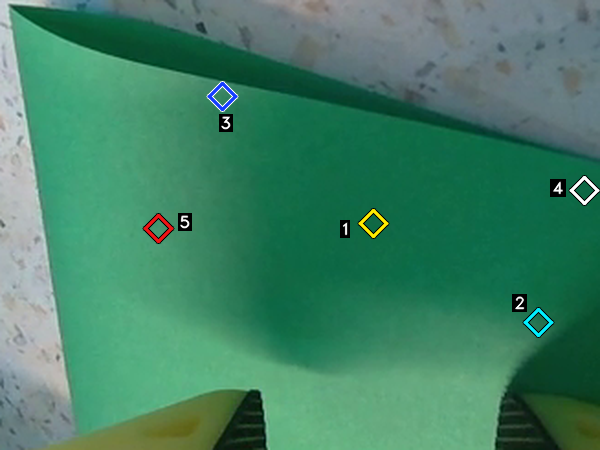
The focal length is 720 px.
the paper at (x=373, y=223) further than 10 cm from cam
no
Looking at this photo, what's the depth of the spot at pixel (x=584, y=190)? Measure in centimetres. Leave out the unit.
7.2
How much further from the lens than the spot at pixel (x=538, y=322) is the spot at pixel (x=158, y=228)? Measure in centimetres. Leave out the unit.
2.5
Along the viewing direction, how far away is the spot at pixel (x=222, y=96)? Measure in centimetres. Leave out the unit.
8.9
